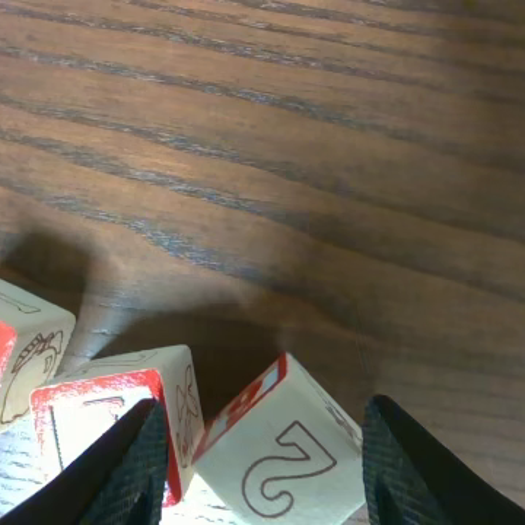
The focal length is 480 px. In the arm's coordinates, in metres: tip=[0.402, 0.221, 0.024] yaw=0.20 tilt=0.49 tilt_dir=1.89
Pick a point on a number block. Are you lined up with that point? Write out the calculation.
Number block: pixel (89, 395)
Going straight down, the gripper lands at: (257, 430)
Offset right in the image ≈ -0.035 m
Offset up in the image ≈ 0.006 m
Image right, in the arm's axes = (cos(yaw), sin(yaw)) = (cos(0.20), sin(0.20)) = (0.980, 0.199)
Image up, in the arm's axes = (-sin(yaw), cos(yaw)) = (-0.199, 0.980)
Move = offset right * image right + offset up * image up = -0.035 * (0.980, 0.199) + 0.006 * (-0.199, 0.980) = (-0.035, -0.001) m
Goal = tip + move = (0.402, 0.221) + (-0.035, -0.001) = (0.367, 0.220) m
Distance to move = sqrt((-0.035)^2 + (-0.001)^2) = 0.035 m
Lined up (within 0.02 m)? 0.035 >= 0.02, so no
